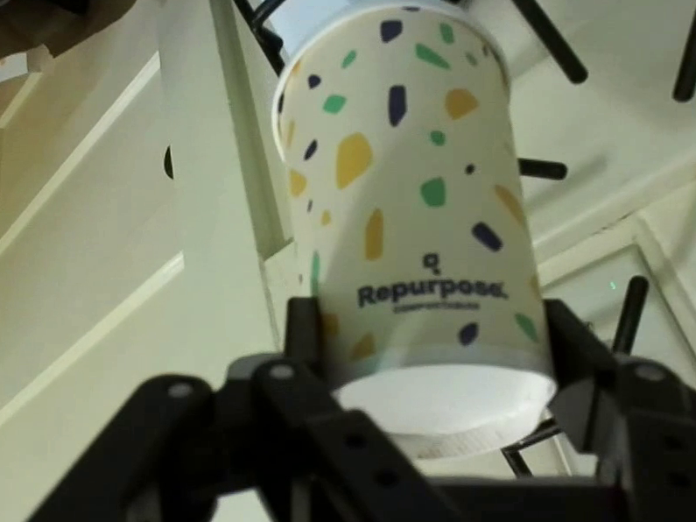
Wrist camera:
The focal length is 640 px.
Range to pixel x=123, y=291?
882 millimeters
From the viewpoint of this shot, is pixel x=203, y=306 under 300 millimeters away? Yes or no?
no
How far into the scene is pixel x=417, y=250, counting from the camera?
149 millimeters
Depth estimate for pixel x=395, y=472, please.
89 millimeters
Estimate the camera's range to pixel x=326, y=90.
179 millimeters
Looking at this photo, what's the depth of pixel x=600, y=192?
320 millimeters
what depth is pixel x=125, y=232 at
936 millimeters
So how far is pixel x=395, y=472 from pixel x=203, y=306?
437 millimeters
